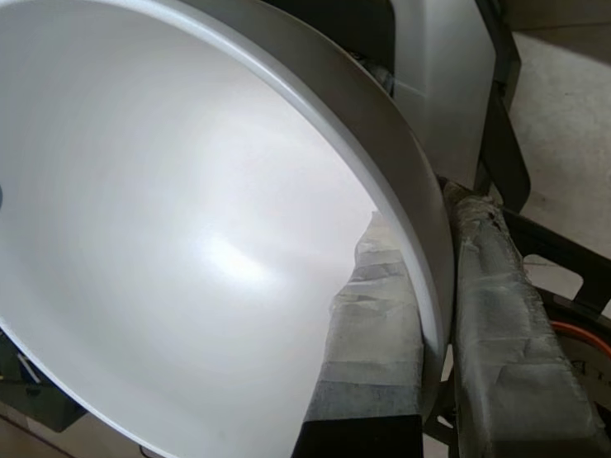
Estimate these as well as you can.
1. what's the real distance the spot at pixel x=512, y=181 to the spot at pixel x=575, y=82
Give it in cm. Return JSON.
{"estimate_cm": 21.7}
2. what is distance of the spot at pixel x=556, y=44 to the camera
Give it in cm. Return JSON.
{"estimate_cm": 58.3}
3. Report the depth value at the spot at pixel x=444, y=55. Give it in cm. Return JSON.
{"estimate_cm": 42.9}
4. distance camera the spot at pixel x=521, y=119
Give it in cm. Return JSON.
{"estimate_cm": 64.6}
